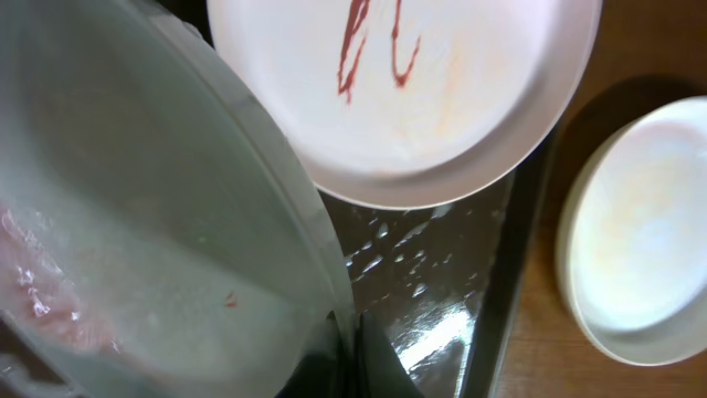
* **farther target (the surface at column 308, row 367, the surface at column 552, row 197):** the surface at column 552, row 197
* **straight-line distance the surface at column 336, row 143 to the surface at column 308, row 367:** 13.9 cm
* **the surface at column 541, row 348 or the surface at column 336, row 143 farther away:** the surface at column 541, row 348
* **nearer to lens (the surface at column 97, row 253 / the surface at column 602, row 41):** the surface at column 97, row 253
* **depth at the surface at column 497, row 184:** 22.4 cm
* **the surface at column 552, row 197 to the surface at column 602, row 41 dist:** 10.6 cm
